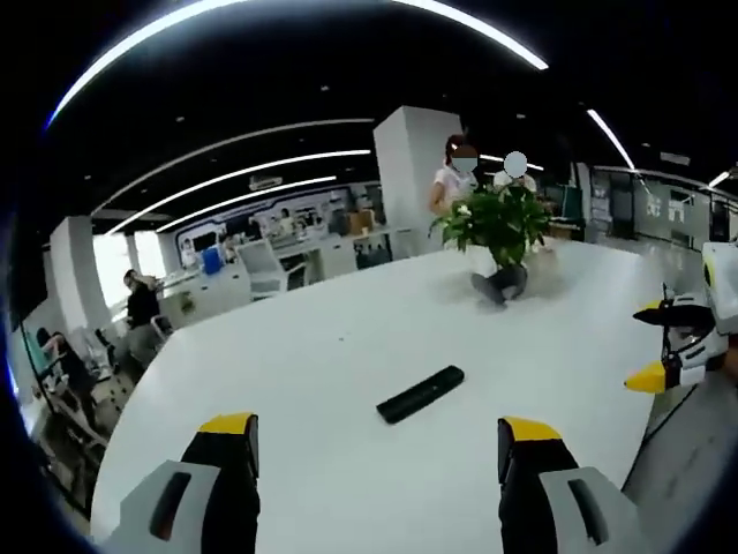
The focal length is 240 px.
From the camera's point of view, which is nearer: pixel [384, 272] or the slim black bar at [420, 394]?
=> The closer one is the slim black bar at [420, 394].
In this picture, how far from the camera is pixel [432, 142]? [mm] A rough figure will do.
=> I'd say 2699 mm.
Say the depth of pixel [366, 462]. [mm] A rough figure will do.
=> Close to 256 mm.
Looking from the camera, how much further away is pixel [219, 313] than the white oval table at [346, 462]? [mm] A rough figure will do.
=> 1910 mm, approximately.
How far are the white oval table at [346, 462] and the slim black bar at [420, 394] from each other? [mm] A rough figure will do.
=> 151 mm
